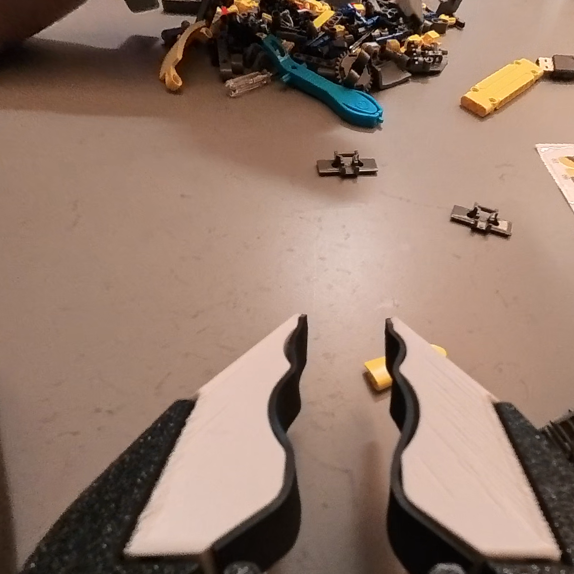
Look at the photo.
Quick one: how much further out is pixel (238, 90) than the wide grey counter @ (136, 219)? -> 7 centimetres
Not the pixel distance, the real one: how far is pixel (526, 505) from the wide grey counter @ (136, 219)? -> 23 centimetres
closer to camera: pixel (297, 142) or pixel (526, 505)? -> Pixel (526, 505)
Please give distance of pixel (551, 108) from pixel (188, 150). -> 28 centimetres
